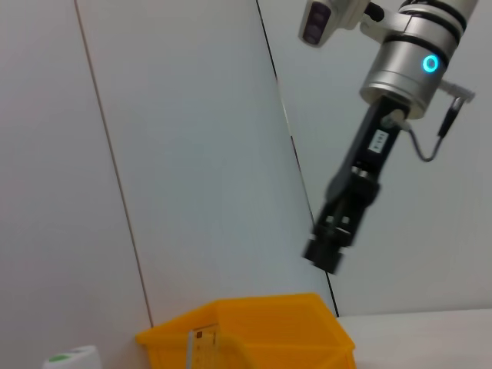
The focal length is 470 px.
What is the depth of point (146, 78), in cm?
68.4
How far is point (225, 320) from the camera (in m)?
0.657
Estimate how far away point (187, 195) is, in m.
0.694
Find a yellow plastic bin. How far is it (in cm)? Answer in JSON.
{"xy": [286, 332], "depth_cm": 58.4}
